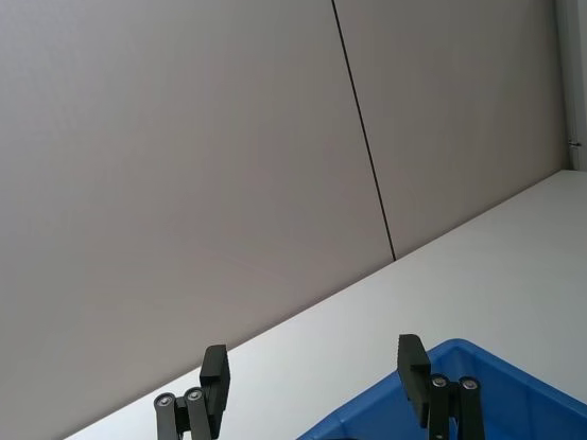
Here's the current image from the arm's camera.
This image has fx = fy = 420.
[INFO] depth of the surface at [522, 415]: 0.299 meters
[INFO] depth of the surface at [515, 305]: 0.480 meters
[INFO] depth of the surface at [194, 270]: 0.510 meters
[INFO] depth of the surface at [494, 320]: 0.465 meters
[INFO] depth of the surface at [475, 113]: 0.674 meters
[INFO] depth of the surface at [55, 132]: 0.423 meters
